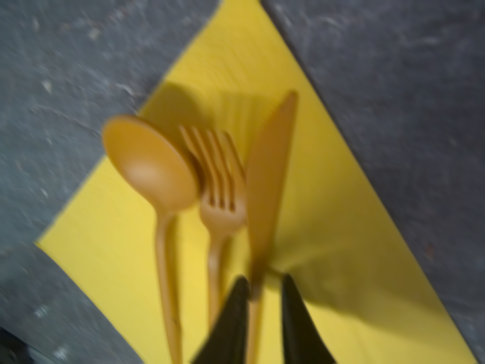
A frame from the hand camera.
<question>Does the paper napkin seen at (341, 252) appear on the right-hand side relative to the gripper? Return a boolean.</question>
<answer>True</answer>
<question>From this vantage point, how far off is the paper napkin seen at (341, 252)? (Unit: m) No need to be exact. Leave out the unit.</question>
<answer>0.08</answer>
